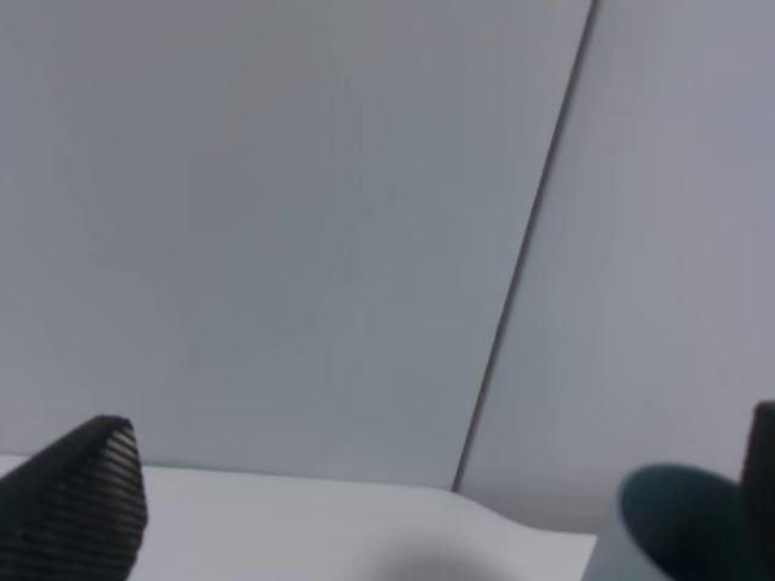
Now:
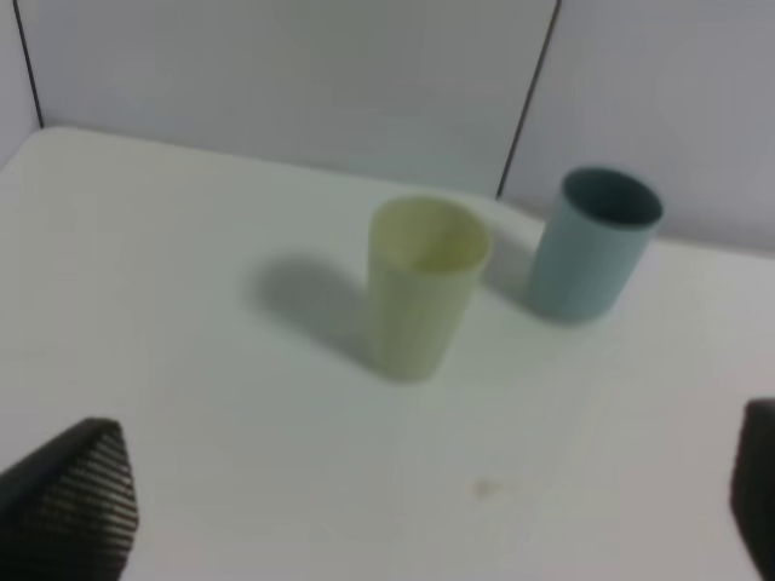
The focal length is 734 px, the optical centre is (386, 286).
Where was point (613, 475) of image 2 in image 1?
out of view
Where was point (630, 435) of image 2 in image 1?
out of view
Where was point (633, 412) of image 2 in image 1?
out of view
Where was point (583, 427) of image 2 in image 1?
out of view
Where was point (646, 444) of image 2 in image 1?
out of view
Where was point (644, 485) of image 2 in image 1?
out of view
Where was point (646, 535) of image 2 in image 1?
out of view
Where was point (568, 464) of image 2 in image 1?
out of view
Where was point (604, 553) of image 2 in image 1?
out of view
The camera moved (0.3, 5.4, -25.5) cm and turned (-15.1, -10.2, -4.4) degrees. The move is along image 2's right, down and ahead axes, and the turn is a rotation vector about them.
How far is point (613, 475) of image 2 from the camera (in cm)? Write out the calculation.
In image 1: out of view, so can't triangulate
Depth by eye ≈ 41.9 cm
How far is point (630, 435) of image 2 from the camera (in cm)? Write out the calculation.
In image 1: out of view, so can't triangulate
Depth by eye ≈ 44.4 cm
